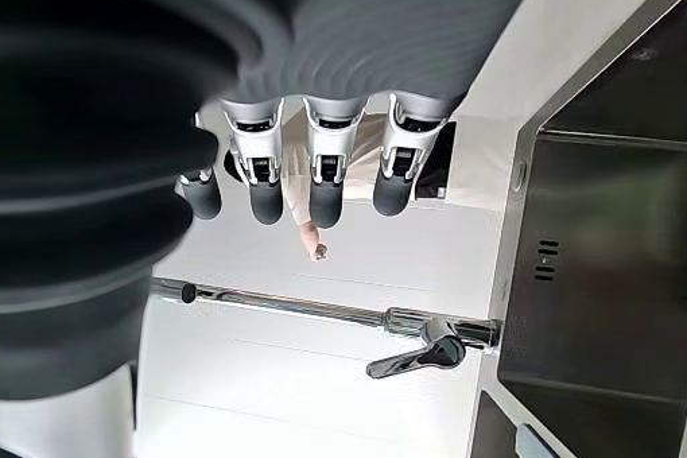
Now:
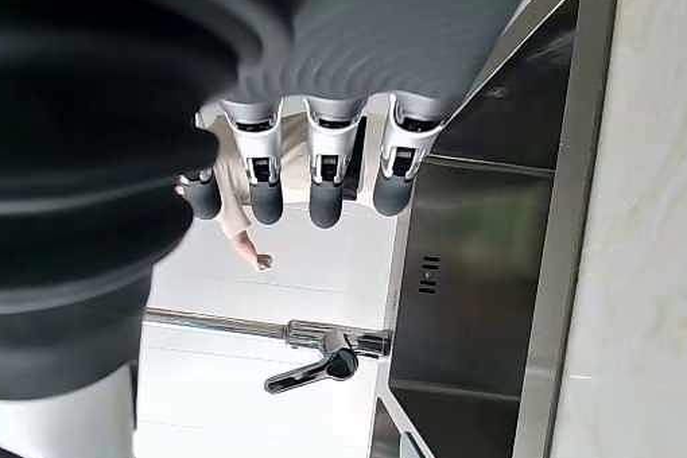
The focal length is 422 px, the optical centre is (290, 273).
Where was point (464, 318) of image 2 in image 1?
[586, 308]
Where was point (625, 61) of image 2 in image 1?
out of view
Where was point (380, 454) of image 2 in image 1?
[483, 454]
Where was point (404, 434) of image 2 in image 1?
[522, 426]
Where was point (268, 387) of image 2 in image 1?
[370, 372]
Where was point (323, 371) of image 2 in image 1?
[426, 359]
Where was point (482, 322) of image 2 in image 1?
[609, 312]
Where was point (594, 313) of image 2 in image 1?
out of view
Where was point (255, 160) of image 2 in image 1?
on the gripper
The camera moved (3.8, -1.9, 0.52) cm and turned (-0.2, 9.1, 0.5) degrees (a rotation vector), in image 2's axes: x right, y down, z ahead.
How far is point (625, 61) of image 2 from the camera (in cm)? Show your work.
In image 1: out of view, so can't triangulate
Estimated depth ≈ 17.1 cm
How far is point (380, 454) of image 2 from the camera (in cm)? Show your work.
In image 1: (483, 454)
Lens distortion: small
With the camera's turn undone = (483, 454) rotated by (0.2, -9.1, -0.5) degrees = (408, 441)
Shift in x = 408 − 380 = 28 px
Pixels from centre = 408 − 290 = 118 px
Depth = (focal length × move right − pixels from centre × move ahead) ÷ shift = (422 × 3.8 − 118 × 0.52) ÷ 28 = (1603.6 − 61.36) ÷ 28 = 1542.24 ÷ 28 = 55.1 cm
